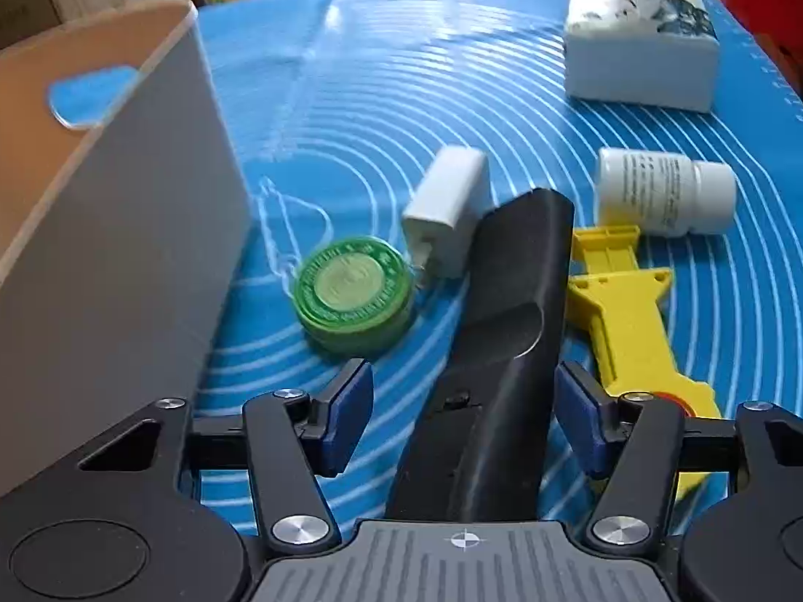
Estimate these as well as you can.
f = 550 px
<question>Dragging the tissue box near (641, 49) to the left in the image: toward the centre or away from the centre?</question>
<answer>toward the centre</answer>
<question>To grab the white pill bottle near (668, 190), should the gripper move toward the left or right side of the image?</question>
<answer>right</answer>
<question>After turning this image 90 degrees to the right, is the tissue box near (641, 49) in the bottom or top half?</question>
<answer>bottom</answer>
